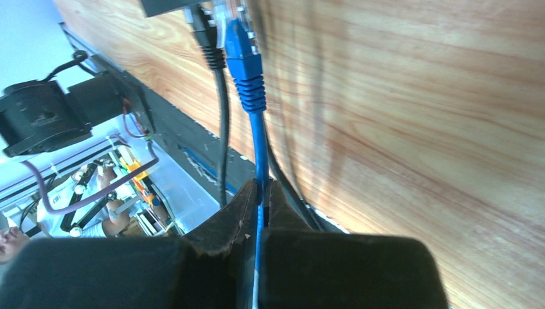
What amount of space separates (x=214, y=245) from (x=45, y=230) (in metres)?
0.885

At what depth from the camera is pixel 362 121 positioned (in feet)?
0.369

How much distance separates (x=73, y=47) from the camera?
599mm

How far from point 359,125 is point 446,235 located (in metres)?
0.056

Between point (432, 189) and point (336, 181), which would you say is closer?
point (432, 189)

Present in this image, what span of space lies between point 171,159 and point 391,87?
0.377 m

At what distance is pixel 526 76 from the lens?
6.7cm

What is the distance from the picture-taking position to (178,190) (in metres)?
0.511

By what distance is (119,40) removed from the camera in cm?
31.5

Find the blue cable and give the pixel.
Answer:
[259,148]

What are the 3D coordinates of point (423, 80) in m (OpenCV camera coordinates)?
(0.048, -0.023, 0.086)

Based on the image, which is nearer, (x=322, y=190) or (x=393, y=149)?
(x=393, y=149)

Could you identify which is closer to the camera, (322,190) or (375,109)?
(375,109)

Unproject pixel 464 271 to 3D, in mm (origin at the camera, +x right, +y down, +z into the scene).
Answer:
(80, 49, 112)

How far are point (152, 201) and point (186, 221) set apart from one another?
0.623ft

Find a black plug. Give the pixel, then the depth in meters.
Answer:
(204, 32), 0.126 meters

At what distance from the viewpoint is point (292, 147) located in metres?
0.160

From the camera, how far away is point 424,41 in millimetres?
80

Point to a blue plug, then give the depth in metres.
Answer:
(243,48), 0.099 metres

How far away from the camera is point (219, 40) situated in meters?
0.106
